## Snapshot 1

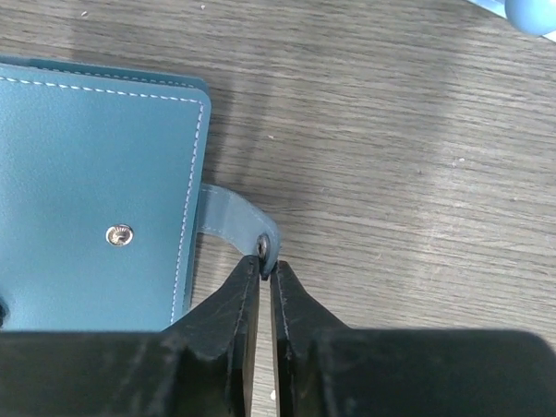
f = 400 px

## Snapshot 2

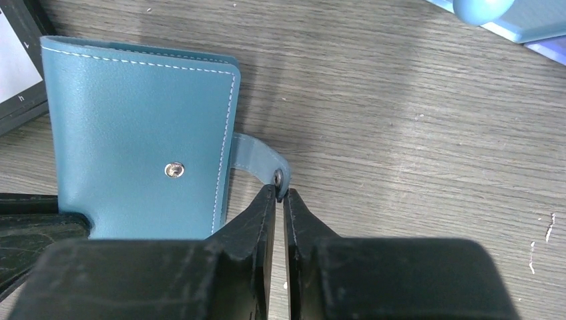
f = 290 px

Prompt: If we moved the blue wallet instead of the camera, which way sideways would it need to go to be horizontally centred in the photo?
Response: right

